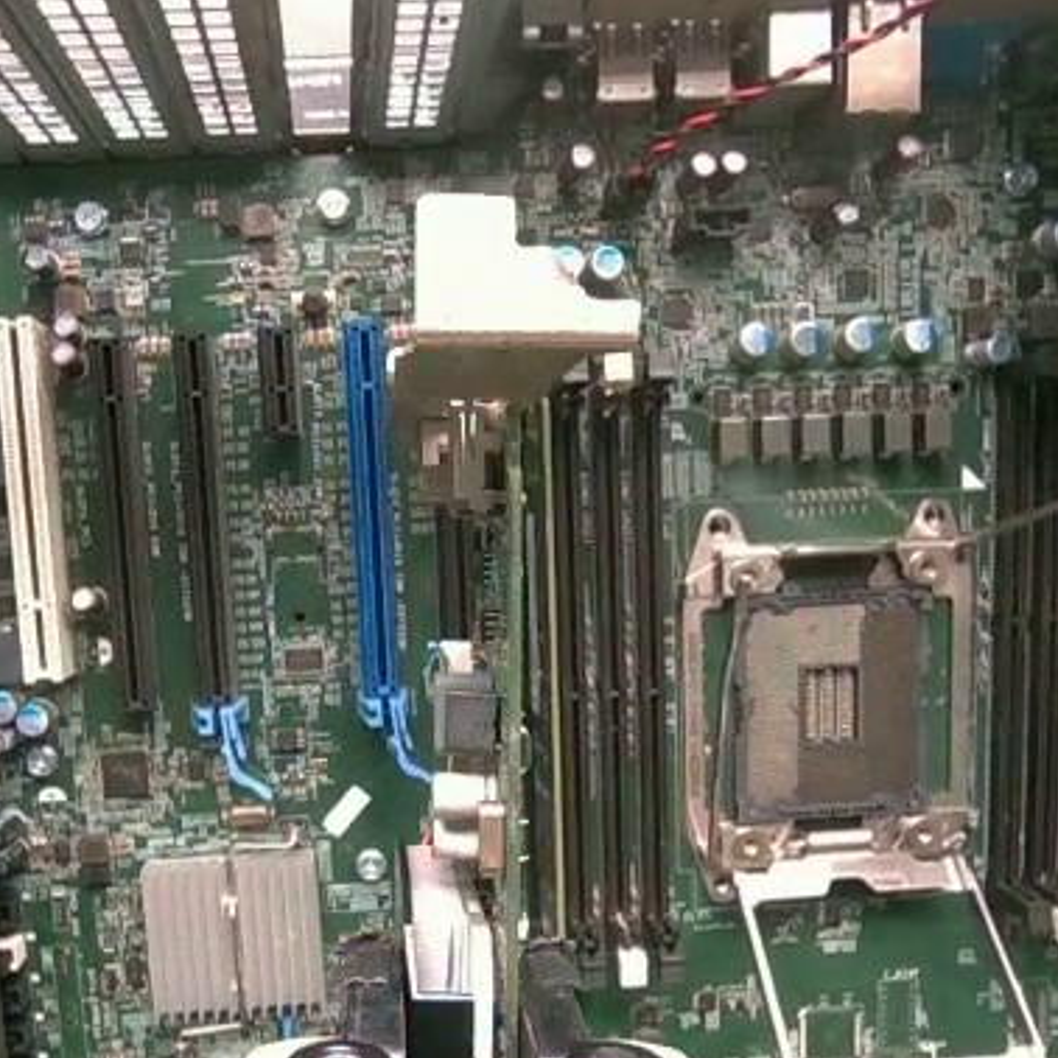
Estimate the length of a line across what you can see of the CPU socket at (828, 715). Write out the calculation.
Real span ~ 8.5 cm
Edges: (824, 547), (833, 874)
Span in pixels = sqrt((833 - 824)**2 + (874 - 547)**2) = 327 px
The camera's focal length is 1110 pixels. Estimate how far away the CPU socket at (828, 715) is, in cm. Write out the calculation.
Depth = focal length * real span / span in pixels = 1110 * 8.5 / 327 = 28.9 cm
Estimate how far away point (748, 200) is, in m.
0.271
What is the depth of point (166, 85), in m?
0.223
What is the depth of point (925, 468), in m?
0.282
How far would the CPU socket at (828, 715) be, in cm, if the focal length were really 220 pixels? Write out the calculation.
Depth = focal length * real span / span in pixels = 220 * 8.5 / 327 = 5.7 cm
